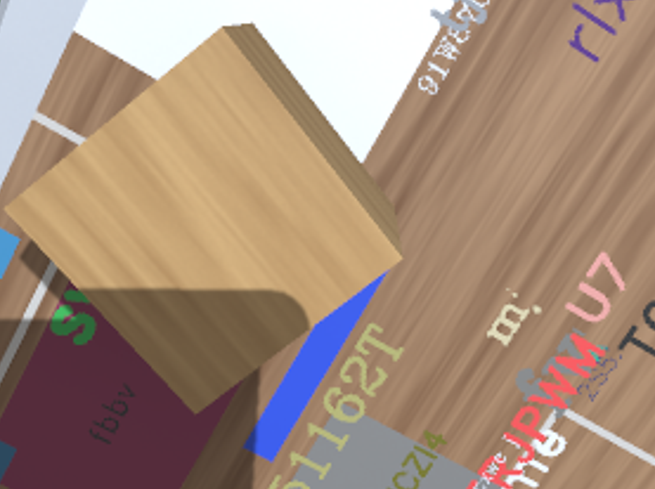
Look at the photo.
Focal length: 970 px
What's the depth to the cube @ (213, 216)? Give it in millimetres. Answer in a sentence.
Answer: The camera is separated from the cube @ (213, 216) by 144 millimetres.
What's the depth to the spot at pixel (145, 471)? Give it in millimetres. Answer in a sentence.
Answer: The camera is separated from the spot at pixel (145, 471) by 198 millimetres.
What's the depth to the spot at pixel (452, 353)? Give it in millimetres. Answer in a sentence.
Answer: The camera is separated from the spot at pixel (452, 353) by 190 millimetres.
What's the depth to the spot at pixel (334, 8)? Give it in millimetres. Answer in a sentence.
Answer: The camera is separated from the spot at pixel (334, 8) by 176 millimetres.
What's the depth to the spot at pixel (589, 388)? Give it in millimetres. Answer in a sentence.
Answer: The camera is separated from the spot at pixel (589, 388) by 191 millimetres.
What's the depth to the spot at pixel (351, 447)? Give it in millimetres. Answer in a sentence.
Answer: The camera is separated from the spot at pixel (351, 447) by 195 millimetres.
